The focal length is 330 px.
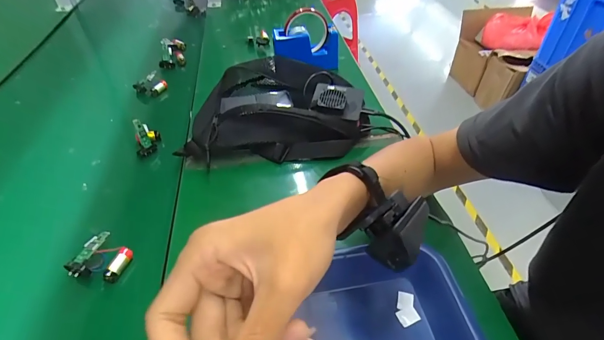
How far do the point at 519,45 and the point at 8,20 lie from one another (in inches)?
86.93

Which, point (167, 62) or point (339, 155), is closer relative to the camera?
point (339, 155)

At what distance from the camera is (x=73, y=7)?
3.304 feet

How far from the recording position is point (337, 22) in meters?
2.720

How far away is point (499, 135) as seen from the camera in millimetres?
292

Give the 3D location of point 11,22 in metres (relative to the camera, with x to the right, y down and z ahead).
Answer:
(-0.883, -0.447, 1.010)

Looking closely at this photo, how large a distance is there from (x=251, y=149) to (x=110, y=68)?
2.357 ft

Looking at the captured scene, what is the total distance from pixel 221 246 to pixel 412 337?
0.234m

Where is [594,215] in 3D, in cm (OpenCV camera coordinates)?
(21.2, 3.3, 24.1)

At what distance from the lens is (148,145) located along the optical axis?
52.4 centimetres

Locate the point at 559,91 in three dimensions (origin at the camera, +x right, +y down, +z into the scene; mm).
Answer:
(189, -58, 245)

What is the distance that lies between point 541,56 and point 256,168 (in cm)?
159.1

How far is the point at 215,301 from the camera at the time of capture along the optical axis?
7.12 inches

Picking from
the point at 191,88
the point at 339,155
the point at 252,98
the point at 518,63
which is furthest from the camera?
the point at 518,63

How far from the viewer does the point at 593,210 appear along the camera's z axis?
0.240 m

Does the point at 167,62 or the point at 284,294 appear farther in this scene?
the point at 167,62

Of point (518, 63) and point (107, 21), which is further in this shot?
point (518, 63)

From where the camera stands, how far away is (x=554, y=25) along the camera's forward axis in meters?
1.438

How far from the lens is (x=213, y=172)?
0.495 meters

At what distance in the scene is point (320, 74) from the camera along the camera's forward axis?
0.521 m

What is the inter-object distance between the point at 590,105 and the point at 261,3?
42.21 inches

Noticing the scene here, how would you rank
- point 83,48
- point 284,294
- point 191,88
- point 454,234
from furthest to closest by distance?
point 83,48 → point 191,88 → point 454,234 → point 284,294

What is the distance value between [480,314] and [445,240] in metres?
0.083
